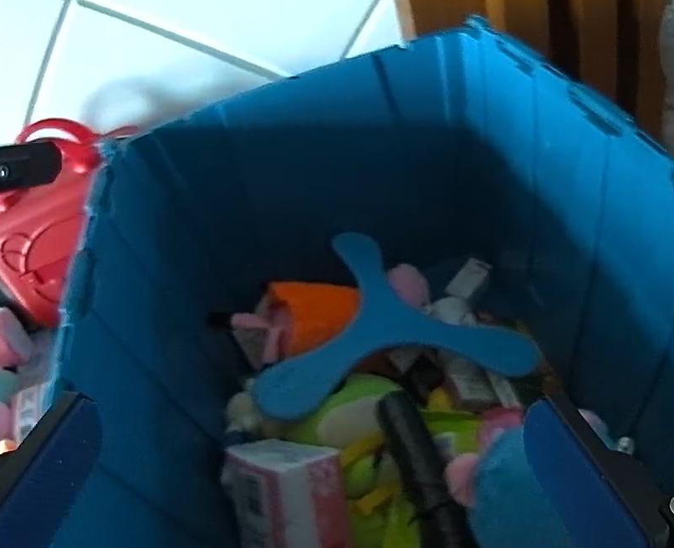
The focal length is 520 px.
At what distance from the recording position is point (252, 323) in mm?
517

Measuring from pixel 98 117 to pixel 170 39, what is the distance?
168mm

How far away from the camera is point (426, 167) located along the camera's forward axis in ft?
1.894

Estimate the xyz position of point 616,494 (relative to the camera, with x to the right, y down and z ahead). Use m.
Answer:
(0.048, 0.038, 0.073)

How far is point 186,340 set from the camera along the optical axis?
45.2 cm

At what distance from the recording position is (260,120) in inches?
19.90

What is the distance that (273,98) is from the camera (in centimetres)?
49.5

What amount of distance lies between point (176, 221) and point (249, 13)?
1.173 feet

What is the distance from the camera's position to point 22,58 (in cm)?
61.2

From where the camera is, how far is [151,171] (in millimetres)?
506

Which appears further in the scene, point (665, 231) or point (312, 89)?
point (312, 89)

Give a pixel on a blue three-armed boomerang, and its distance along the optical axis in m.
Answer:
(390, 336), 0.485 m

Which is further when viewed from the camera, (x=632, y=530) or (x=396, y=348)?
(x=396, y=348)

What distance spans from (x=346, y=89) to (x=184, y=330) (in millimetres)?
287

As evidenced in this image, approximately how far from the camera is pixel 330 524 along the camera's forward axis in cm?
31.6

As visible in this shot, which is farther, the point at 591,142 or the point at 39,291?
the point at 39,291

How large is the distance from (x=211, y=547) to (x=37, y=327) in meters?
0.614

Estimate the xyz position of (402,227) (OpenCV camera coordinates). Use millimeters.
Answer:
(79, -56, 615)
